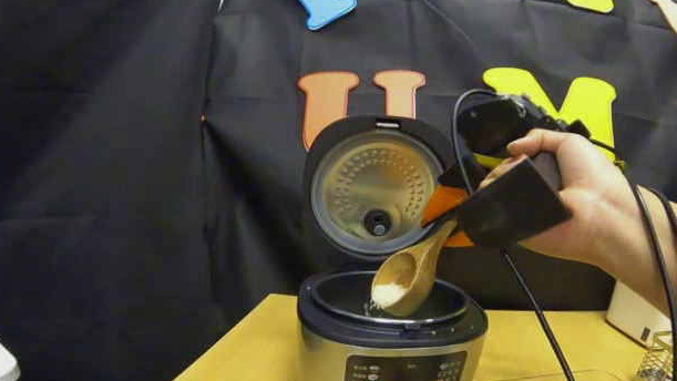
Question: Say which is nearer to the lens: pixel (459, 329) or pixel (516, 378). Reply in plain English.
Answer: Pixel (459, 329) is nearer the lens.

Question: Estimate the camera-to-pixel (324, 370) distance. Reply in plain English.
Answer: Its depth is about 296 millimetres.

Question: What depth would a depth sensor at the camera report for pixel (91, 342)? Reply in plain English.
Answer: 609 millimetres or so.

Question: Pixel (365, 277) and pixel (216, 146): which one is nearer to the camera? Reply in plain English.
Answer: Pretty sure it's pixel (365, 277).

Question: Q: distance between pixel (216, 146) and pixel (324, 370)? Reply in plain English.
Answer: roughly 745 millimetres

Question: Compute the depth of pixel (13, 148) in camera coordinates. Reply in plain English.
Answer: Depth: 505 millimetres.

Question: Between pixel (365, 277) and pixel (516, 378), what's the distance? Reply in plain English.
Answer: Around 299 millimetres, point to point.

